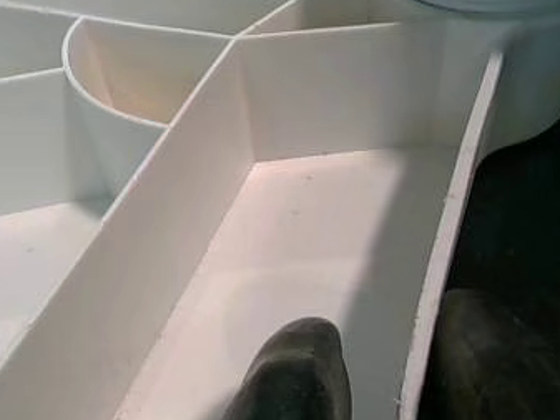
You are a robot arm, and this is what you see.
Measured in 3D, the distance from point 245,146 to point 520,27 is 0.07 m.
The camera sees point 336,238 at a depth of 0.15 m.
The Euclidean distance from point 351,326 to point 301,63 measures 0.07 m.
Point 412,100 lies at roughly 0.16 m from the camera.
Point 245,146 appears at a camera distance of 0.17 m.
Between point 412,100 and point 336,238, the distance is 0.04 m.
Comparing how far point 19,200 and point 351,326 are from the camera, the nearer is point 351,326.
The range from the camera to point 301,63 is 0.16 m.
